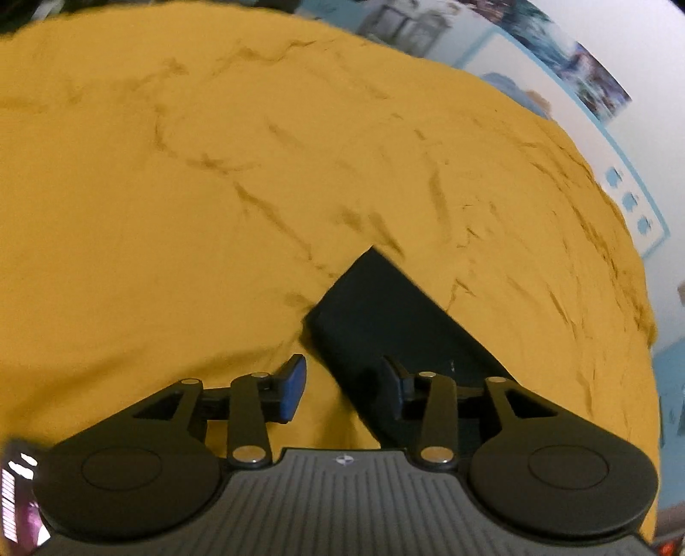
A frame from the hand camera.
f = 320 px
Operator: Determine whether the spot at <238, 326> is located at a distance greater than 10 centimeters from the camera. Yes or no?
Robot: Yes.
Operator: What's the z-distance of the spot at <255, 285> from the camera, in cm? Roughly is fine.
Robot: Looks like 19 centimeters.
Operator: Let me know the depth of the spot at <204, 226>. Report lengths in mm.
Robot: Depth: 183 millimeters.
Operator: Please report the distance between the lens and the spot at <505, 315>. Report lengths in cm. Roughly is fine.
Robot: The depth is 35 centimeters.
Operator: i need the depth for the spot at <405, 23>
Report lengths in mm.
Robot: Estimated at 1237 millimeters.
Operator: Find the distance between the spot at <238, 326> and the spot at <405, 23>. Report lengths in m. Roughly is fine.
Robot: Straight line: 1.82 meters.
